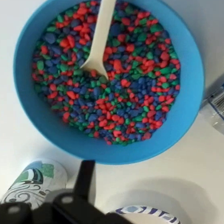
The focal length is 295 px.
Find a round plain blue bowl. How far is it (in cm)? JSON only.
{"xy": [191, 83], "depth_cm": 27.9}
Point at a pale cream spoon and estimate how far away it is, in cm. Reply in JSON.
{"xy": [102, 33], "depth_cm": 25.1}
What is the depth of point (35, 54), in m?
0.281
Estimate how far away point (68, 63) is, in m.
0.285
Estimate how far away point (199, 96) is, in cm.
27.2
